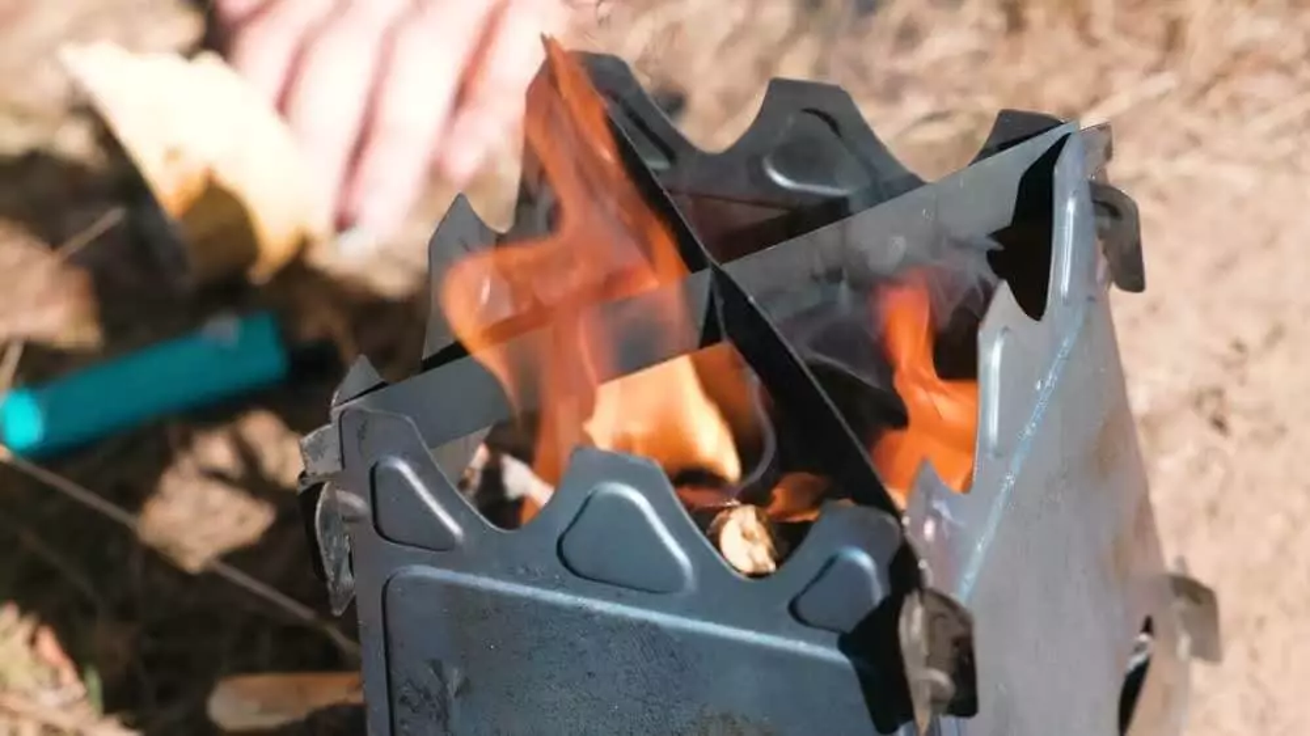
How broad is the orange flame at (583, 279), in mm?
Around 51 mm across.

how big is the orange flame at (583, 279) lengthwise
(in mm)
I make the orange flame at (583, 279) about 90 mm.

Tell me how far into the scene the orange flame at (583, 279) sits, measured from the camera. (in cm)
Looks like 51.3 cm.

